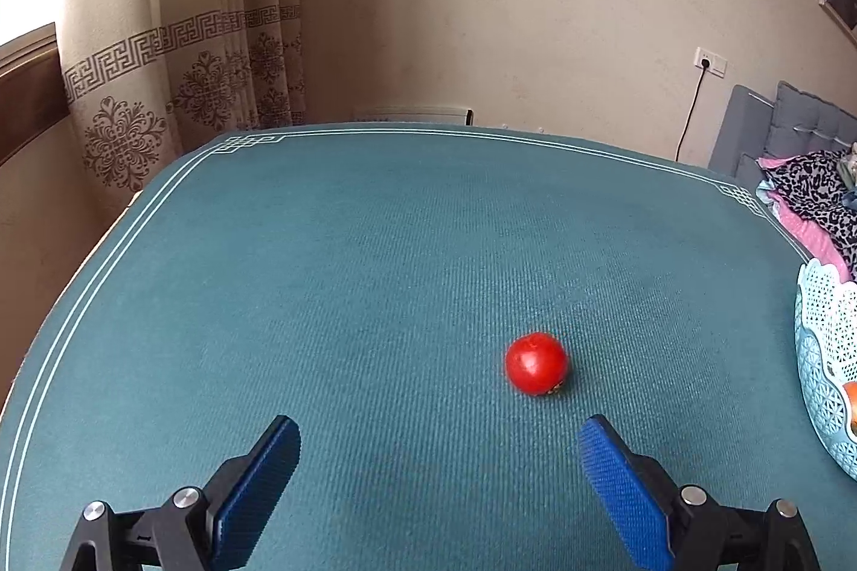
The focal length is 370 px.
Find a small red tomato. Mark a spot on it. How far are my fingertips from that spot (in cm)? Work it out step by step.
Where the fingertips would meet: at (435, 416), depth ≈ 13.1 cm
Small red tomato: at (536, 362), depth ≈ 16.2 cm
Forward = object depth − fingertip depth = 16.2 − 13.1 = 3.1 cm
Right of the fingertips ≈ 4.5 cm
Down from the fingertips ≈ -1.6 cm
Total distance = √(forward² + right² + down²) = √(3.1² + 4.5² + (-1.6)²) = 5.7 cm
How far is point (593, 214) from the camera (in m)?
0.286
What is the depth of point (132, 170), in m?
0.354
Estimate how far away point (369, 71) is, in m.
1.068
